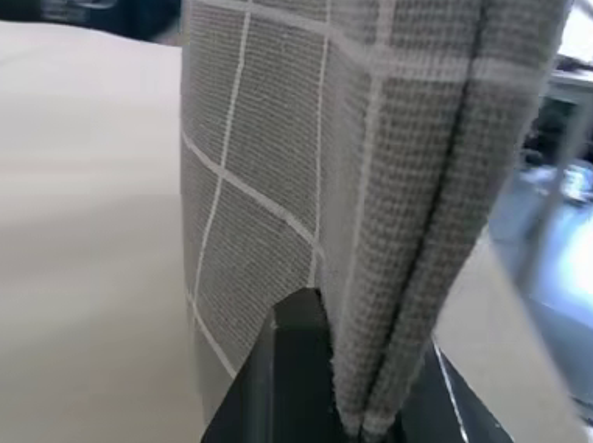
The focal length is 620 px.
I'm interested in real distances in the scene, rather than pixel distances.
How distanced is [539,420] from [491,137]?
0.175 meters

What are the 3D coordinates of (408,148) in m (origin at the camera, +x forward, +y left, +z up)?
(0.060, -0.011, 0.007)

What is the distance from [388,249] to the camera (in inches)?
2.35

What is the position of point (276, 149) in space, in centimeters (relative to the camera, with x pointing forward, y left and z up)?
(11.9, 0.4, 1.4)

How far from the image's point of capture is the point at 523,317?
26.9 centimetres

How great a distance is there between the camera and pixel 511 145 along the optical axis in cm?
5.9

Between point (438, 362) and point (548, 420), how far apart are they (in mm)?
162

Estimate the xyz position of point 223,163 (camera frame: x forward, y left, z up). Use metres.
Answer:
(0.145, 0.017, 0.013)

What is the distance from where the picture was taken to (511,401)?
211mm

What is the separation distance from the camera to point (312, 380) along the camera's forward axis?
0.064m

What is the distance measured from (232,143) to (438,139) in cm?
8.7

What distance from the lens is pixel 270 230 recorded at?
119mm

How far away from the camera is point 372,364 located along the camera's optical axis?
0.061 meters

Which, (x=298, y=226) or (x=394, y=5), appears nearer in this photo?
(x=394, y=5)

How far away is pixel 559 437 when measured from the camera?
19.7cm

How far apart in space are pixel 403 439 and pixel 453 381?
1.1 cm

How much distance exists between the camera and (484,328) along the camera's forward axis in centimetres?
25.3

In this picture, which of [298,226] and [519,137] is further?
[298,226]

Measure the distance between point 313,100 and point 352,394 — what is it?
2.31 inches

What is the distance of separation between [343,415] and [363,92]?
33 millimetres
